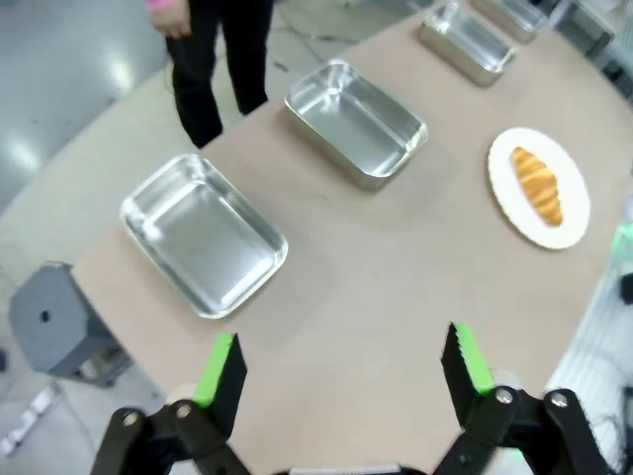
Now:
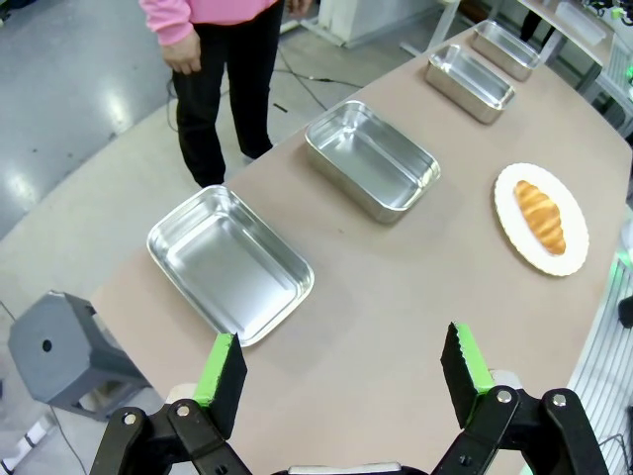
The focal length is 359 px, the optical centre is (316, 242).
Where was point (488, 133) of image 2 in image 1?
[484, 95]
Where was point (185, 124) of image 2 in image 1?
[180, 87]
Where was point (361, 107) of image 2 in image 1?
[346, 68]
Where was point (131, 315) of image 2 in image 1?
[111, 286]
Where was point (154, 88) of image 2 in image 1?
[156, 50]
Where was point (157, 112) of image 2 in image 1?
[157, 75]
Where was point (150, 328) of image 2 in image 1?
[129, 299]
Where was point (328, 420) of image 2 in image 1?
[304, 392]
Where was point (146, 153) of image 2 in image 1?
[145, 117]
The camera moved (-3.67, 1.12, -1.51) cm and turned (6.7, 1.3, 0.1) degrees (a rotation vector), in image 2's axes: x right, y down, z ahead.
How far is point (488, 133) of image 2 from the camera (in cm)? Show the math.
In image 1: (484, 95)
Lens distortion: too large to triangulate
Depth ≈ 62.7 cm
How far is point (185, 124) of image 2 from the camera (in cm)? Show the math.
In image 1: (180, 87)
Lens distortion: too large to triangulate
Depth ≈ 110.2 cm
